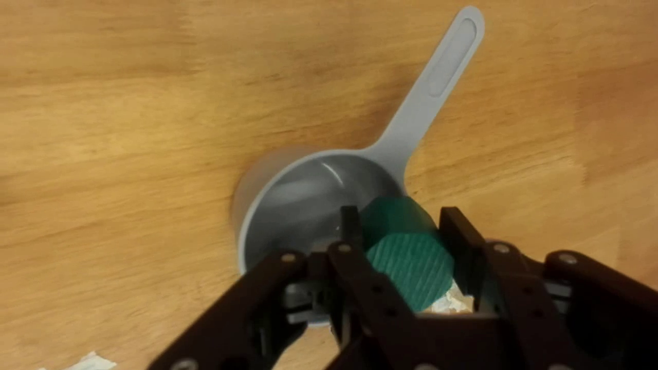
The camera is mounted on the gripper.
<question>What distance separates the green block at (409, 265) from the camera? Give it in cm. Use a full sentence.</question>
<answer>The green block at (409, 265) lies at roughly 14.6cm from the camera.</answer>
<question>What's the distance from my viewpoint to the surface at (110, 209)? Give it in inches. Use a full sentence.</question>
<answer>From the lens, the surface at (110, 209) is about 7.4in away.</answer>
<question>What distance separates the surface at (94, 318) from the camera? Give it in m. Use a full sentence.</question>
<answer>Relative to the camera, the surface at (94, 318) sits at a depth of 0.197m.</answer>
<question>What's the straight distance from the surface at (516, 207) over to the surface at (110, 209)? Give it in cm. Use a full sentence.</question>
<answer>A string stretched from the surface at (516, 207) to the surface at (110, 209) would measure 28.4cm.</answer>
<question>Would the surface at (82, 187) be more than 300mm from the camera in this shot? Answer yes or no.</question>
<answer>no</answer>
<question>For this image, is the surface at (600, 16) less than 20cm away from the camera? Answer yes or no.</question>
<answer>no</answer>
